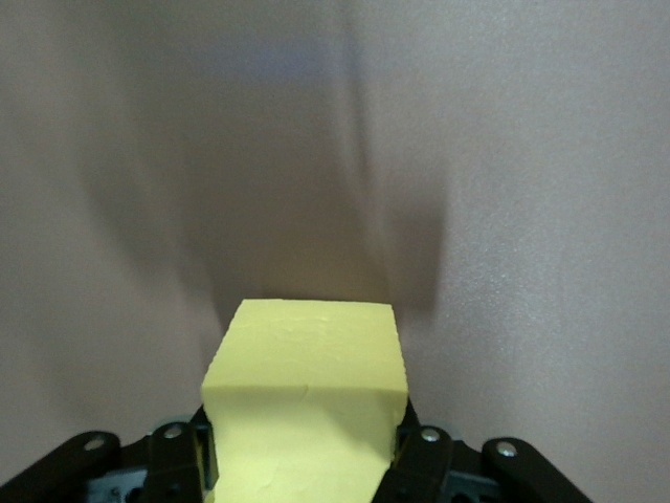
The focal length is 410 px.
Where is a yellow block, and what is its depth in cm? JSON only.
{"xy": [306, 383], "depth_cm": 11.7}
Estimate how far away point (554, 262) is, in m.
0.153
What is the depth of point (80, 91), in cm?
15.8
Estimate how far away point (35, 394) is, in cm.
20.9
